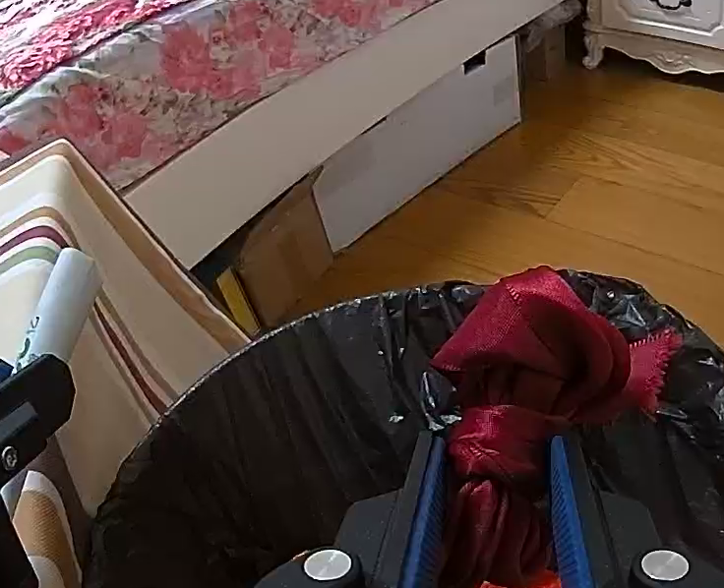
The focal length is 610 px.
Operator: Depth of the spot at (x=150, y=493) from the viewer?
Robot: 24.9 cm.
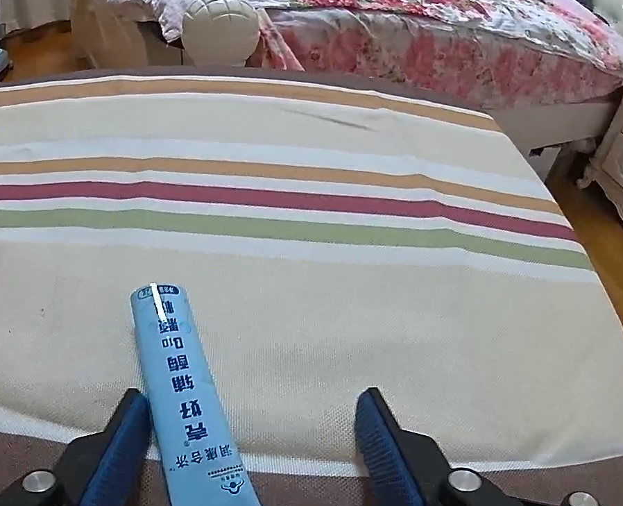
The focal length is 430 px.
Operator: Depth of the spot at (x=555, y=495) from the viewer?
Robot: 10.8 cm.
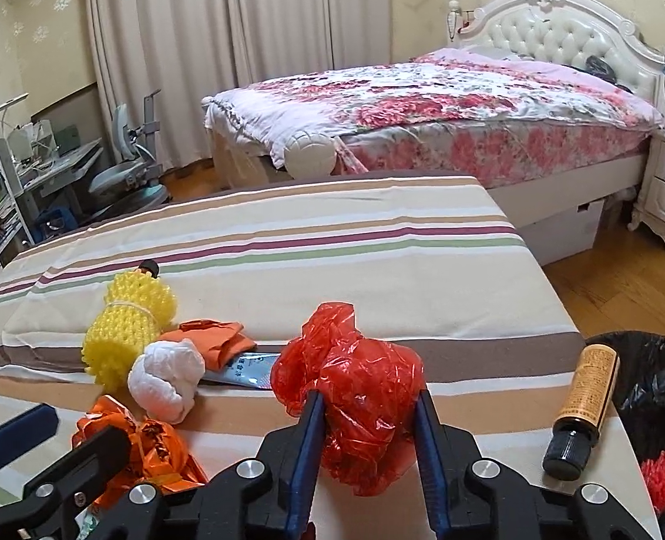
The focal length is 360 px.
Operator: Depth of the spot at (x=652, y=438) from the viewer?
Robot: 20.5 cm.
